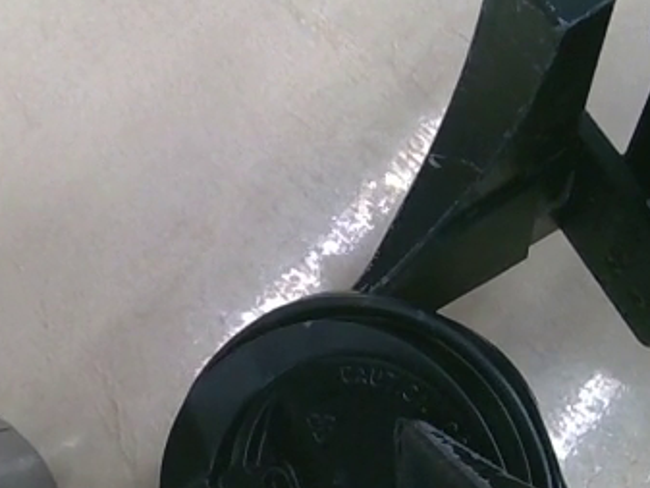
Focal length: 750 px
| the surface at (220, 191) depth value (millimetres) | 287 |
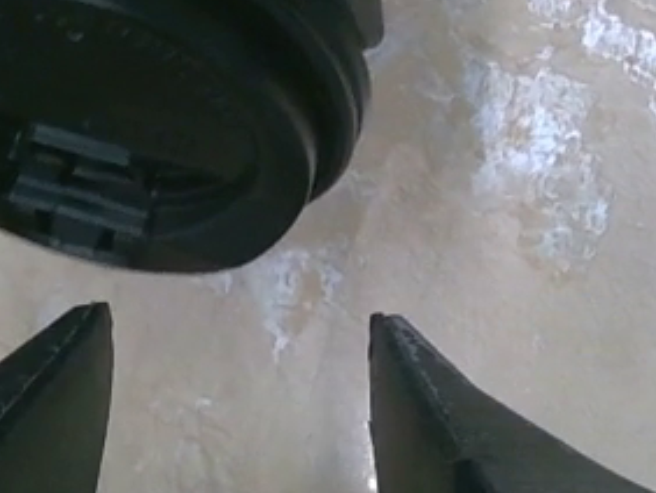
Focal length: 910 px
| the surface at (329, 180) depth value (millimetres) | 156 |
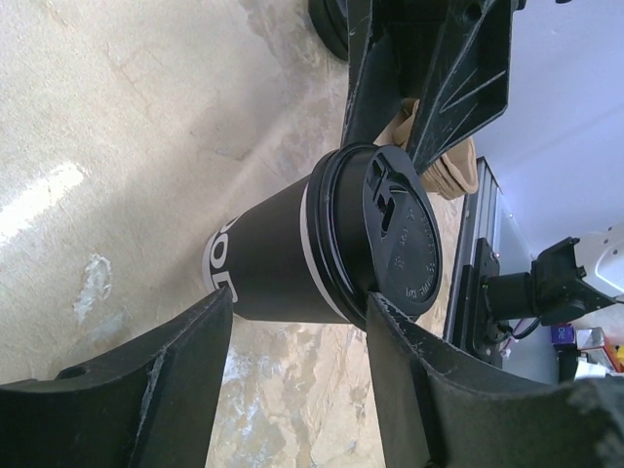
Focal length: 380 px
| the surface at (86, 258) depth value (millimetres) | 180 |
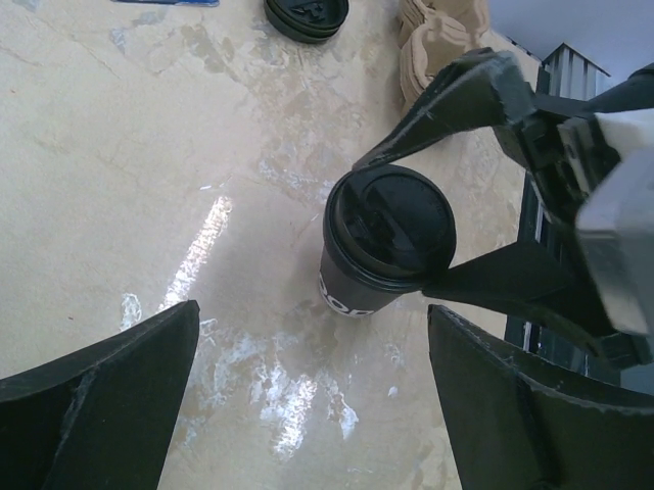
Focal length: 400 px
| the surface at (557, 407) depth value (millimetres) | 65 |
